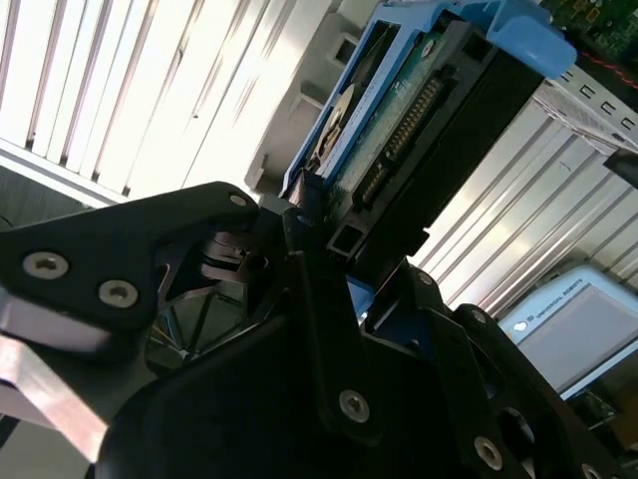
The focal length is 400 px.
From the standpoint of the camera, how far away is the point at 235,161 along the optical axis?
48.4 cm

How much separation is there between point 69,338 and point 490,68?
0.104 metres

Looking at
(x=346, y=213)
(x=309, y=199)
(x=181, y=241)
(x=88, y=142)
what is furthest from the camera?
(x=88, y=142)

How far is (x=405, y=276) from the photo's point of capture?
0.428ft

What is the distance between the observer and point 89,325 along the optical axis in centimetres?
6.4

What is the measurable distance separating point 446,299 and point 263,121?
37.4 centimetres

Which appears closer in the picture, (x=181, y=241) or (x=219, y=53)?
(x=181, y=241)

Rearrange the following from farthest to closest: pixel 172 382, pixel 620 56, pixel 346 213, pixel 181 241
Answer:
pixel 620 56, pixel 346 213, pixel 181 241, pixel 172 382

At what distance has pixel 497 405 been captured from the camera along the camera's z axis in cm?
9.8

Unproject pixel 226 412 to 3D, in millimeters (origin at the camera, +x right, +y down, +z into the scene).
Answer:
(-15, 28, 63)

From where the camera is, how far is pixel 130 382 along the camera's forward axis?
6.8 centimetres

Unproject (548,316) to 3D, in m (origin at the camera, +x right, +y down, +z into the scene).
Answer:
(0.335, 0.116, 0.567)

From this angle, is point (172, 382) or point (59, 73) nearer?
point (172, 382)

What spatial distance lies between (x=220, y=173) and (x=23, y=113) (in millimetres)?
233

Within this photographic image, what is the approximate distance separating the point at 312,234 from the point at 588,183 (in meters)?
0.523

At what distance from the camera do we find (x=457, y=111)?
0.324ft

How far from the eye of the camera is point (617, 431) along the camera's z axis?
1851 millimetres

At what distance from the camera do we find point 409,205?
112 mm

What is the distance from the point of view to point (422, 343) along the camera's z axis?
0.332 ft

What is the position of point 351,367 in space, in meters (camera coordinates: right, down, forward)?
(0.006, 0.025, 0.075)

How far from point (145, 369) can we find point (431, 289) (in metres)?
0.088

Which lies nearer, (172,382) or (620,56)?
(172,382)

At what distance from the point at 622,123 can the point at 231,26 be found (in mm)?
362
